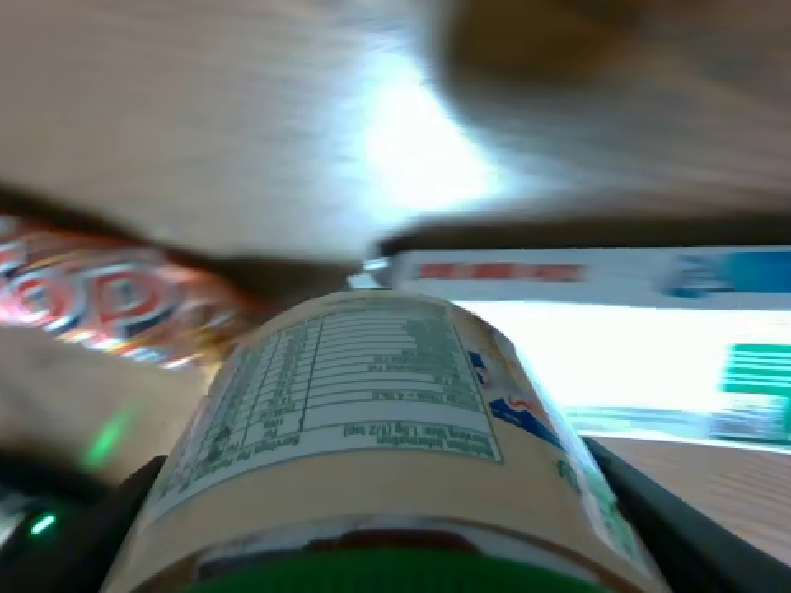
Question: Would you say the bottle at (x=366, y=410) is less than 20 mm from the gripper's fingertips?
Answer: No.

